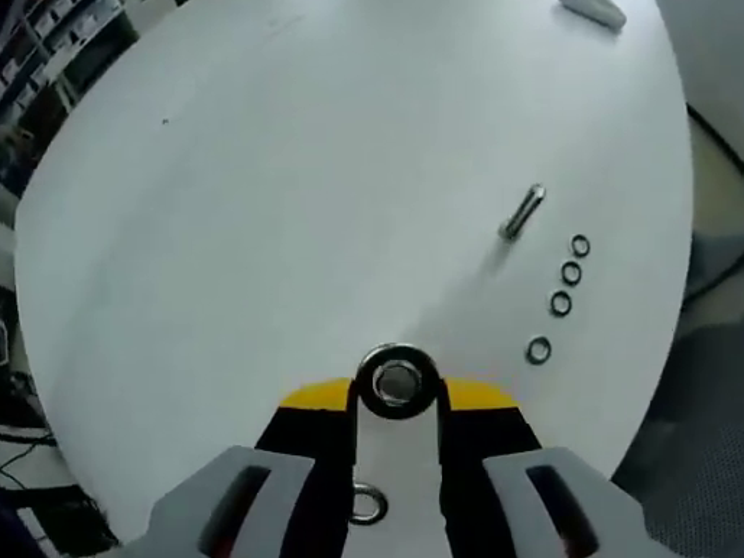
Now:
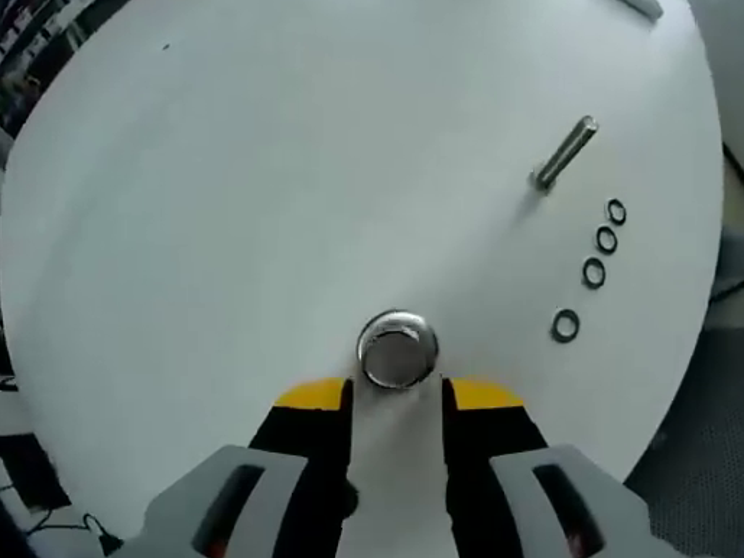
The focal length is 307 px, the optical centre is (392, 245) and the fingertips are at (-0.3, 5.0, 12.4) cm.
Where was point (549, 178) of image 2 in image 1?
[515, 229]
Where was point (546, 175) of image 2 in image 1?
[512, 227]
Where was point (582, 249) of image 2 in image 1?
[549, 283]
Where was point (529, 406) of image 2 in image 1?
[522, 408]
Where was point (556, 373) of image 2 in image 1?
[534, 388]
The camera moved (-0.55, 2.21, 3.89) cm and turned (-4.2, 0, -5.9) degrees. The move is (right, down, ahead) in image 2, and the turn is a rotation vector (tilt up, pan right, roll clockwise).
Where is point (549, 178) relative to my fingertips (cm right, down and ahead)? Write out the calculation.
Match in image 1: (515, 229)
Lens distortion: too large to triangulate
Depth by eye ≈ 15.8 cm
Right of the camera ≈ 9.1 cm
Down from the camera ≈ -3.9 cm
Offset = (right, down, depth) − fingertips = (9.1, -3.9, 15.8) − (-0.3, 5.0, 12.4) = (9.4, -8.9, 3.4) cm
Would closing now pinch that exact spot? no
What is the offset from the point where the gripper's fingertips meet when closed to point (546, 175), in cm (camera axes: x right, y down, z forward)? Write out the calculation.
Match in image 1: (512, 227)
Lens distortion: too large to triangulate
Depth by eye ≈ 15.8 cm
Right of the camera ≈ 8.9 cm
Down from the camera ≈ -4.0 cm
Offset = (right, down, depth) − fingertips = (8.9, -4.0, 15.8) − (-0.3, 5.0, 12.4) = (9.2, -9.0, 3.4) cm
Would closing now pinch that exact spot? no
